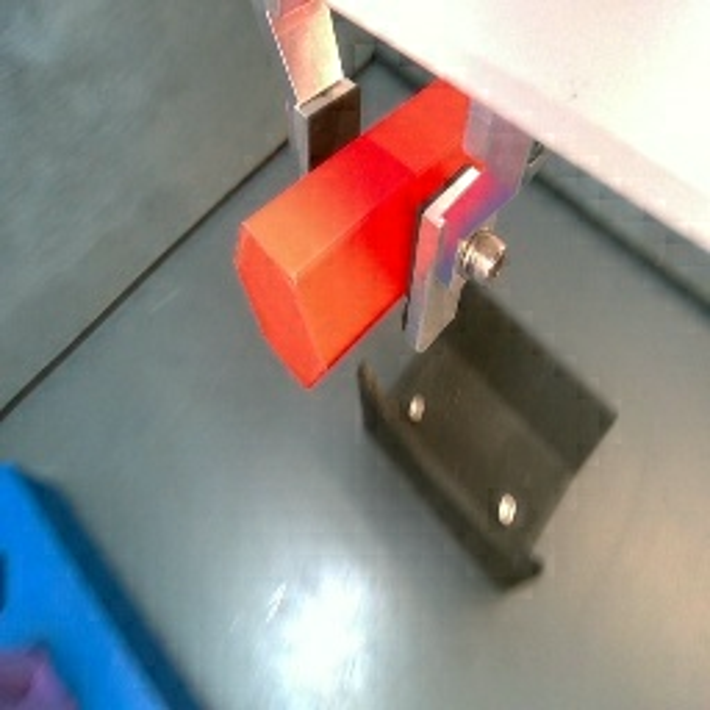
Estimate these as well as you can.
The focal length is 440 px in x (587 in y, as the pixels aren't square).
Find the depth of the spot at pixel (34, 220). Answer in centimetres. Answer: 32.9 cm
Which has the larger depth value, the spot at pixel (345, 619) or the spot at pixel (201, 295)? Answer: the spot at pixel (201, 295)
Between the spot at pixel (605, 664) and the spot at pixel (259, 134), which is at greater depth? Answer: the spot at pixel (259, 134)
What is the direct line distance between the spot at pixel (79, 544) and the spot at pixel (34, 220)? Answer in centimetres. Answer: 19.0 cm
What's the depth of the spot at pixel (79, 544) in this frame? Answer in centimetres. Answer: 27.4 cm
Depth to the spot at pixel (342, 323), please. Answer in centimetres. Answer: 12.1 cm
